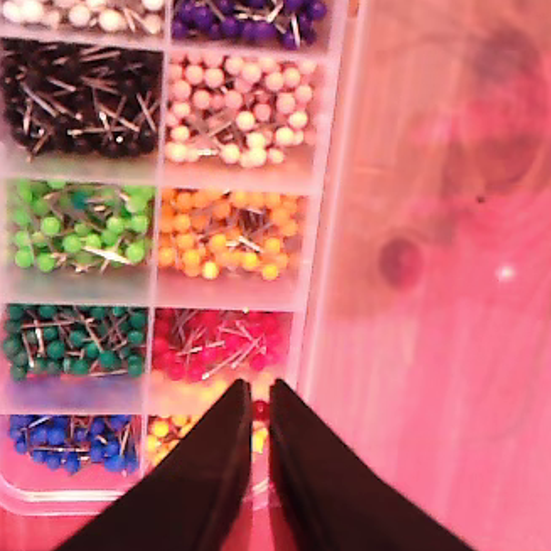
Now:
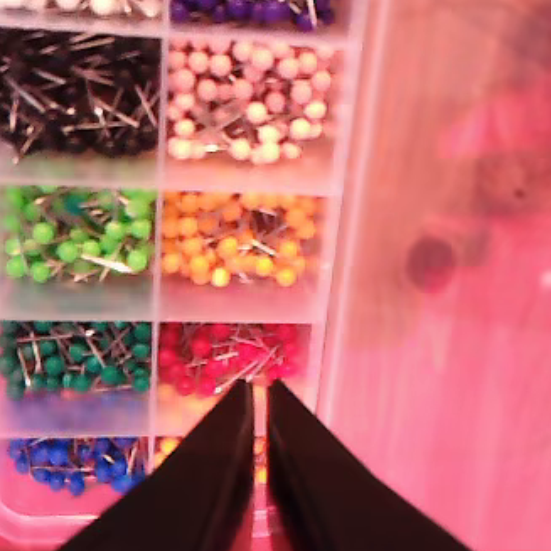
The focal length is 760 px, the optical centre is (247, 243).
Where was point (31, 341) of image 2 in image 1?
[35, 327]
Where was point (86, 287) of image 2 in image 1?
[87, 277]
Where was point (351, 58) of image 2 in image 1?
[330, 73]
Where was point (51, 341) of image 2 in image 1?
[54, 327]
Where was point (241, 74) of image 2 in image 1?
[232, 86]
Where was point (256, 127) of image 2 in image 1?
[245, 133]
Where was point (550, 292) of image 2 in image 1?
[507, 287]
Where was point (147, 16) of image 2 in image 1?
[149, 32]
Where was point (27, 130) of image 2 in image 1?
[39, 133]
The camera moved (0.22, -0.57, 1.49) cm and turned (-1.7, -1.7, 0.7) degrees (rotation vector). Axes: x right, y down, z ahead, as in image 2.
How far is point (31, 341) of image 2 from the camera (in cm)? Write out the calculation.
Same point in image 1: (35, 327)
Lens distortion: small
With the camera's turn undone = (35, 327) rotated by (1.7, 1.7, -0.7) degrees = (61, 306)
Shift in y = 306 - 341 = -35 px
Pixels from centre = 306 - 243 = 63 px
Depth = (focal length * move down - pixels from centre * move ahead) / shift = (760 * (-0.57) - 63 * 1.49) / (-35) = (-433.2 - 93.87) / (-35) = -527.07 / (-35) = 15.1 cm
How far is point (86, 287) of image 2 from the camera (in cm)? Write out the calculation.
Same point in image 1: (87, 277)
Lens distortion: small
With the camera's turn undone = (87, 277) rotated by (1.7, 1.7, -0.7) degrees = (111, 256)
Shift in y = 256 - 287 = -31 px
Pixels from centre = 256 - 243 = 13 px
Depth = (focal length * move down - pixels from centre * move ahead) / shift = (760 * (-0.57) - 13 * 1.49) / (-31) = (-433.2 - 19.37) / (-31) = -452.57 / (-31) = 14.6 cm
